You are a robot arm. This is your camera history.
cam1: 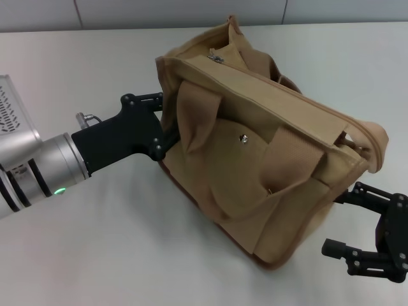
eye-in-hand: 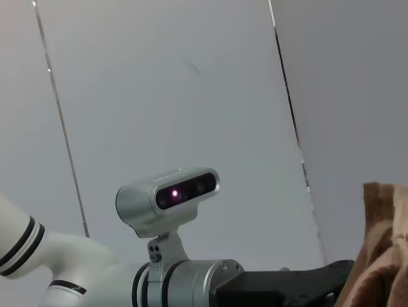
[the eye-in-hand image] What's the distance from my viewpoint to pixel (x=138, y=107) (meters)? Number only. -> 0.950
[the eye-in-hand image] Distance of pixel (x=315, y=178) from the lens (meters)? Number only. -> 1.033
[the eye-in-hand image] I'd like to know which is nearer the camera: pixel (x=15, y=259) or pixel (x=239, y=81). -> pixel (x=15, y=259)
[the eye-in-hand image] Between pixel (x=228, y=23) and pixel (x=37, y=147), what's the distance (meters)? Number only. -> 0.389
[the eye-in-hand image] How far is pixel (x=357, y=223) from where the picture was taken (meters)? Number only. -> 0.956
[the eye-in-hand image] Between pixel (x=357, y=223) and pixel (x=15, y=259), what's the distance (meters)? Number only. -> 0.582
